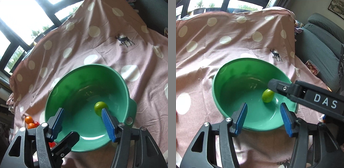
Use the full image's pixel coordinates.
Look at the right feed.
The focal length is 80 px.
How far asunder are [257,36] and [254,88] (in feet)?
1.169

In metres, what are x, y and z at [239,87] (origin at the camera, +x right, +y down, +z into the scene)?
(-0.064, 0.013, 0.243)

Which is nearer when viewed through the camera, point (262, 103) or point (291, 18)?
point (262, 103)

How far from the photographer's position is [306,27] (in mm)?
635

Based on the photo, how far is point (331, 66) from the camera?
0.438 meters

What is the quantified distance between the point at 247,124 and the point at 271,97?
95 mm

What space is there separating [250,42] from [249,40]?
1.2 cm

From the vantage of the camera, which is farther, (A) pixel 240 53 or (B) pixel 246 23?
(B) pixel 246 23

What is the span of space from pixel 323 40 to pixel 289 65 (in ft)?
1.778

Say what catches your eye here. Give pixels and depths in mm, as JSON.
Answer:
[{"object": "green bowl", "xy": [228, 82], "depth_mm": 224}, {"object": "pink polka-dot cloth", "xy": [241, 42], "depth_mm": 412}]

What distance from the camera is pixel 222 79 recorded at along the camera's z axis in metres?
0.193

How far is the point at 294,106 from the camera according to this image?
0.552ft

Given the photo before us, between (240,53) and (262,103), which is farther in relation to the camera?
(240,53)

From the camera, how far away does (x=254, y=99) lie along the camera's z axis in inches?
9.40

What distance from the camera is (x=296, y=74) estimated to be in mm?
439

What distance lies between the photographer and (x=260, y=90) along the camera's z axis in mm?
265

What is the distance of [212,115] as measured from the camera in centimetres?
15.0

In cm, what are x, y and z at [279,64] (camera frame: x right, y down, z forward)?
(11.0, -11.5, 43.8)
